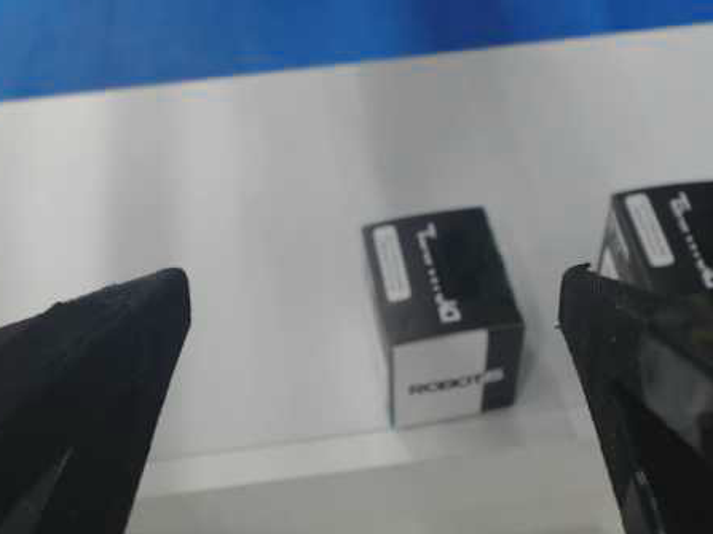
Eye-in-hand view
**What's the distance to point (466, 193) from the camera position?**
Close to 0.472 m.

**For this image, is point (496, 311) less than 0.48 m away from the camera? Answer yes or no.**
Yes

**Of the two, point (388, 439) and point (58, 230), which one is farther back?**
Point (58, 230) is the farther one.

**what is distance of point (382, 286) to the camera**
It's about 0.372 m away.

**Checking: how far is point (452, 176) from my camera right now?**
I'd estimate 0.478 m.

